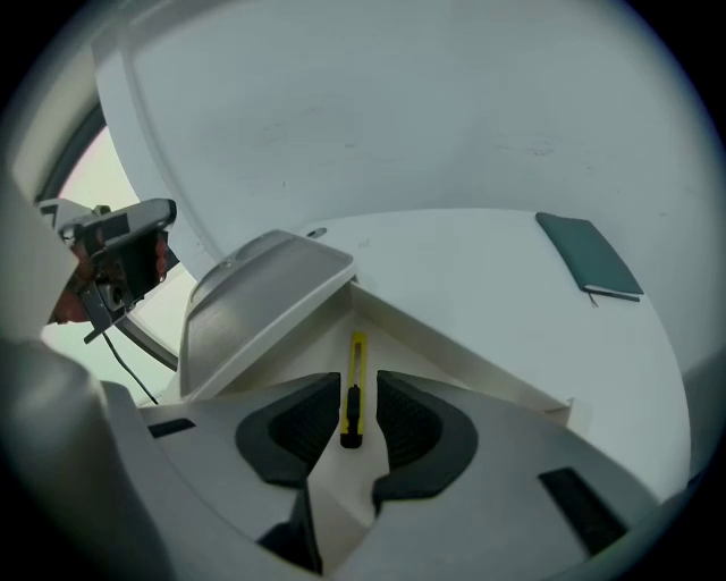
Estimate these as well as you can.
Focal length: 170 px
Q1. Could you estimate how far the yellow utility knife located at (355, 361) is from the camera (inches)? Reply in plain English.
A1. Measured from the camera, the yellow utility knife located at (355, 361) is 6.1 in away.

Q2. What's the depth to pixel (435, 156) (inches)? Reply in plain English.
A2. The z-distance from the camera to pixel (435, 156) is 22.0 in.

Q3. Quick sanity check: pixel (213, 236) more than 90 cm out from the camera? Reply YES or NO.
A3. NO

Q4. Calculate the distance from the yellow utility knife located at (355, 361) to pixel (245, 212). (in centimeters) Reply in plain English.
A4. Going straight from the yellow utility knife located at (355, 361) to pixel (245, 212) covers 54.7 cm.

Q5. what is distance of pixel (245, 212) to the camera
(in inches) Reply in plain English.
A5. Pixel (245, 212) appears at a camera distance of 17.4 in.

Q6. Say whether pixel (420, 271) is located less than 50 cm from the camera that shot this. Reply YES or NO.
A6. YES

